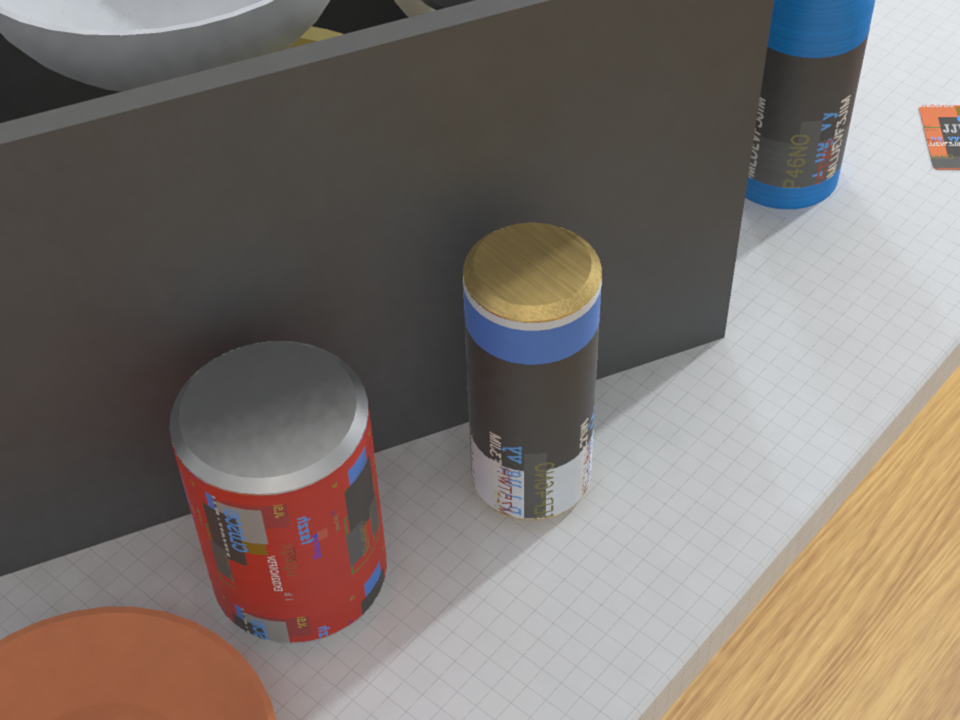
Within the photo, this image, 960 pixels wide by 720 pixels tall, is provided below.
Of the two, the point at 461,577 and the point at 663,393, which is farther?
the point at 663,393

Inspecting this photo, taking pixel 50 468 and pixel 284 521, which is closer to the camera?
pixel 284 521

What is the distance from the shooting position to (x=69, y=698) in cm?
59.7

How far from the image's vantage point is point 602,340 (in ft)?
2.27

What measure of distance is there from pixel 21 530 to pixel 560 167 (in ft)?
0.88

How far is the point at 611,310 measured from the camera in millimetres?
678

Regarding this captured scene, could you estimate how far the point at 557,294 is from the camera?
1.842ft

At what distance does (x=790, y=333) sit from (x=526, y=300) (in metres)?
0.21

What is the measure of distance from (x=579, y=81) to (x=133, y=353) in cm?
20.1

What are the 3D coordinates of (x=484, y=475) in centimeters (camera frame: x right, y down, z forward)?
(0.2, 4.9, 64.4)

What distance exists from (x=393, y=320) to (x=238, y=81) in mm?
146

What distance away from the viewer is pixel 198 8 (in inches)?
25.57

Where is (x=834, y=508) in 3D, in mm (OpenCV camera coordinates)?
(161, 68, 686)

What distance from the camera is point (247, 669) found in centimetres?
58.4

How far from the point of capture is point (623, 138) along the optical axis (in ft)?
1.98

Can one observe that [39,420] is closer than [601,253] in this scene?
Yes

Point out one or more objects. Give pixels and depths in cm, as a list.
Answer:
- can (531, 367): 57.8 cm

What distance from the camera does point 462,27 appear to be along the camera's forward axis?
1.749 ft
